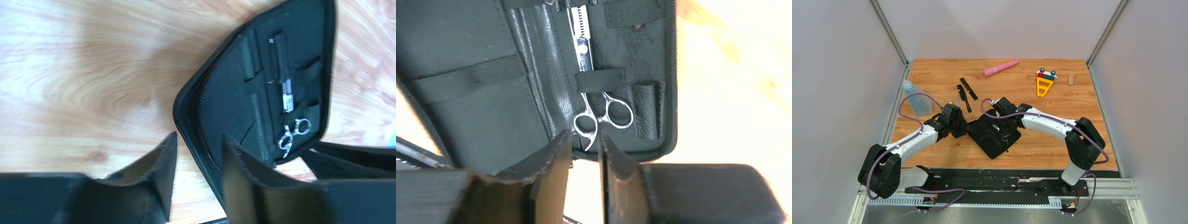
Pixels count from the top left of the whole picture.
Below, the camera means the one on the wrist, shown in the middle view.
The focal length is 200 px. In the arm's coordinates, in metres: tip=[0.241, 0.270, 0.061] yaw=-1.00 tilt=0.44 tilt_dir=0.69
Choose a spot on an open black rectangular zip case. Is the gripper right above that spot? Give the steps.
Open black rectangular zip case: at (480, 106)
Going straight down, the gripper lands at: (587, 115)
Gap right in the image ≈ -0.089 m
Gap up in the image ≈ 0.013 m
Image right, in the arm's axes = (cos(yaw), sin(yaw)) = (cos(-1.00), sin(-1.00)) = (0.540, -0.841)
Image up, in the arm's axes = (-sin(yaw), cos(yaw)) = (0.841, 0.540)
Move = gap right × image right + gap up × image up = -0.089 × (0.540, -0.841) + 0.013 × (0.841, 0.540) = (-0.037, 0.082) m
New position = tip + move = (0.241, 0.270) + (-0.037, 0.082) = (0.204, 0.352) m
Length of the move = √((-0.037)² + 0.082²) = 0.090 m
Lined up (within 0.02 m)? 0.090 ≥ 0.02, so no
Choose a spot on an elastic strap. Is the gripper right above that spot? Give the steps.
Elastic strap: at (601, 79)
Going straight down, the gripper lands at: (587, 115)
Gap right in the image ≈ 0.012 m
Gap up in the image ≈ 0.034 m
Image right, in the arm's axes = (cos(yaw), sin(yaw)) = (cos(-1.00), sin(-1.00)) = (0.540, -0.841)
Image up, in the arm's axes = (-sin(yaw), cos(yaw)) = (0.841, 0.540)
Move = gap right × image right + gap up × image up = 0.012 × (0.540, -0.841) + 0.034 × (0.841, 0.540) = (0.035, 0.008) m
New position = tip + move = (0.241, 0.270) + (0.035, 0.008) = (0.276, 0.278) m
Length of the move = √(0.035² + 0.008²) = 0.036 m
Lined up (within 0.02 m)? 0.036 ≥ 0.02, so no
